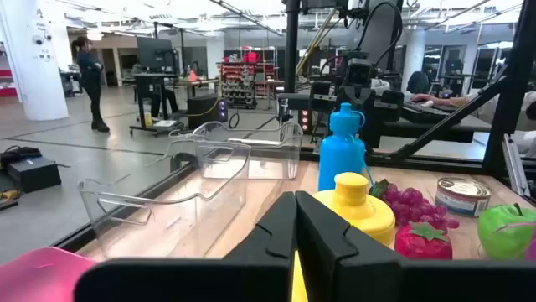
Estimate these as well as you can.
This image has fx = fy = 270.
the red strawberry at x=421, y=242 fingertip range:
27.7 cm
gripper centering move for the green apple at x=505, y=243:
Right 28.8 cm; down 16.9 cm
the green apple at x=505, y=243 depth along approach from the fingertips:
18.7 cm
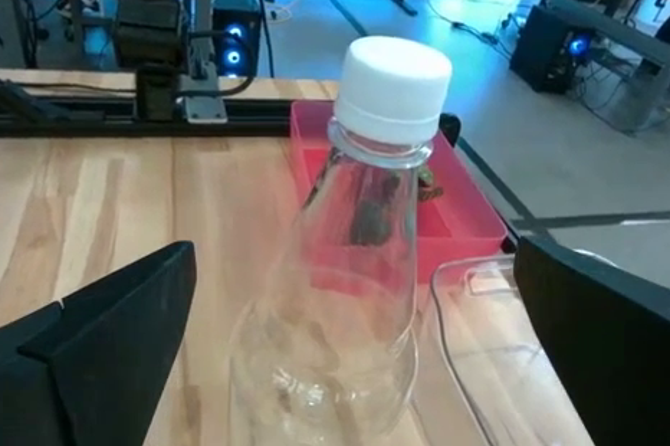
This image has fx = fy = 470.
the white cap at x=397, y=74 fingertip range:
4.8 cm
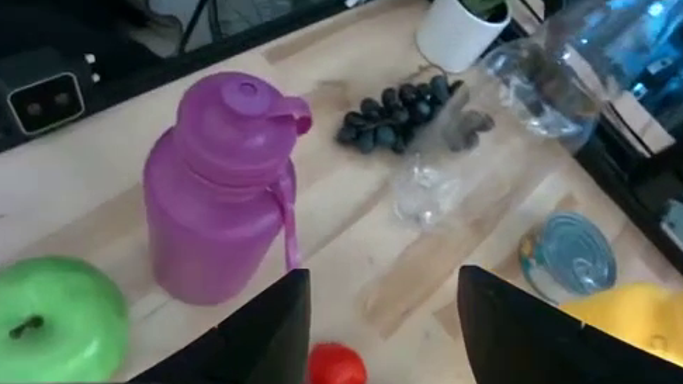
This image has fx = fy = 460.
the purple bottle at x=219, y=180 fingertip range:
10.3 cm
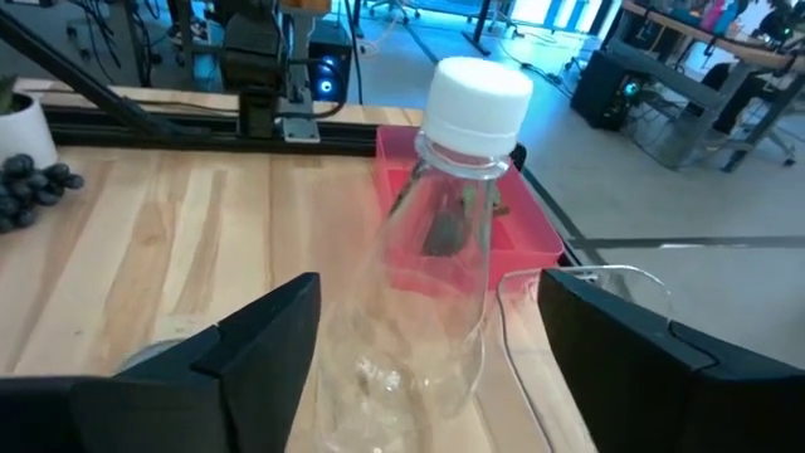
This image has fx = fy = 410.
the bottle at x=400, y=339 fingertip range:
7.7 cm
